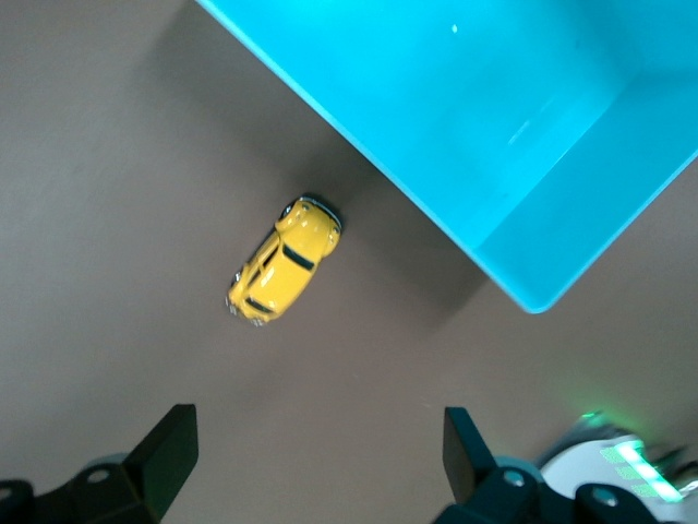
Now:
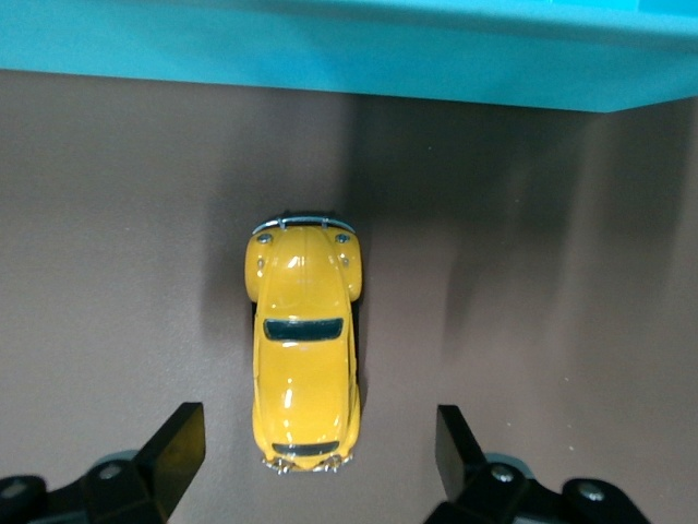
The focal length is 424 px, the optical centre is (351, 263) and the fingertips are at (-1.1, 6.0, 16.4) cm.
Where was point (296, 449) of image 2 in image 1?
[252, 302]
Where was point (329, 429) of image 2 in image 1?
[278, 305]
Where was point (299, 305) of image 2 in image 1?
[304, 246]
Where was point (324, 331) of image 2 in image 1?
[305, 264]
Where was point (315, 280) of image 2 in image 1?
[315, 239]
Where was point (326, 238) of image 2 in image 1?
[329, 225]
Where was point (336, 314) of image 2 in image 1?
[313, 260]
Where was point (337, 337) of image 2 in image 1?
[308, 270]
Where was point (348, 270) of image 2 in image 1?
[329, 244]
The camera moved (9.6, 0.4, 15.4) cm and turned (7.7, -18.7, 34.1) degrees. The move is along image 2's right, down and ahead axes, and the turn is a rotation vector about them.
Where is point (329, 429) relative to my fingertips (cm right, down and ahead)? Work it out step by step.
Match in image 1: (278, 305)
Lens distortion: small
Without the rotation = (278, 305) rotated by (-7.7, 18.7, -34.1) degrees = (464, 355)
Parallax in x = 464 - 329 = 135 px
Pixels from centre = 464 - 351 = 113 px
Depth = (focal length * move right - pixels from centre * move ahead) / parallax = (424 * 9.6 - 113 * 15.4) / 135 = (4070.4 - 1740.2) / 135 = 2330.2 / 135 = 17.3 cm
Right of the camera = (x - centre x) * depth / focal length = (329 - 351) * 17.3 / 424 = -0.9 cm
Down from the camera = (y - centre y) * depth / focal length = (429 - 263) * 17.3 / 424 = 6.8 cm
From the fingertips = (right, down, depth) - fingertips = (-0.9, 6.8, 17.3) - (-1.1, 6.0, 16.4) = (0.2, 0.8, 0.9) cm
Between the fingers? maybe
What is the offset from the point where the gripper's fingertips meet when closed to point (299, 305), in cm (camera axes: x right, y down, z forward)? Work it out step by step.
Match in image 1: (304, 246)
Lens distortion: small
Without the rotation = (304, 246) rotated by (-7.7, 18.7, -34.1) degrees = (452, 289)
Parallax in x = 452 - 299 = 153 px
Pixels from centre = 452 - 351 = 101 px
Depth = (focal length * move right - pixels from centre * move ahead) / parallax = (424 * 9.6 - 101 * 15.4) / 153 = (4070.4 - 1555.4) / 153 = 2515 / 153 = 16.4 cm
Right of the camera = (x - centre x) * depth / focal length = (299 - 351) * 16.4 / 424 = -2.0 cm
Down from the camera = (y - centre y) * depth / focal length = (305 - 263) * 16.4 / 424 = 1.6 cm
From the fingertips = (right, down, depth) - fingertips = (-2.0, 1.6, 16.4) - (-1.1, 6.0, 16.4) = (-0.9, -4.4, 0.0) cm
Between the fingers? no
